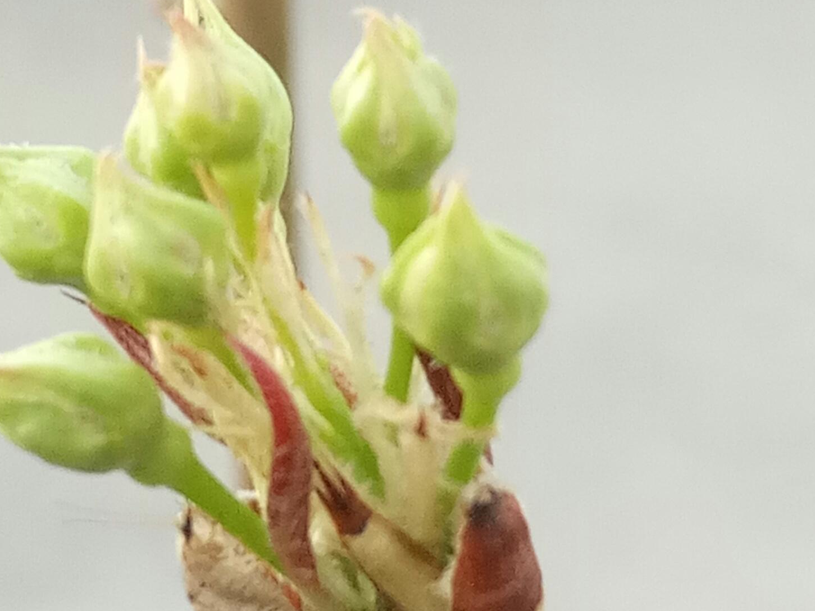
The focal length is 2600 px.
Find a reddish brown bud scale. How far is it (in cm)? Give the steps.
Location: (285, 469)
Edges: (249, 347), (303, 580)
Size in pixels = √((303 - 249)² + (580 - 347)²) = 239 px
True size ≈ 1.1 cm
Distance from the camera = focal length · true size / size in pixels = 2600 · 1.1 / 239 = 12.0 cm
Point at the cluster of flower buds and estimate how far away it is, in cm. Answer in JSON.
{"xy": [298, 383], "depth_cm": 12.2}
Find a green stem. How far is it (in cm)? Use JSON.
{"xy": [204, 492], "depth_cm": 12.1}
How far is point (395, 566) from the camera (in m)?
0.122
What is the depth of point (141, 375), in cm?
12.1
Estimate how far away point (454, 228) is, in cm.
11.3
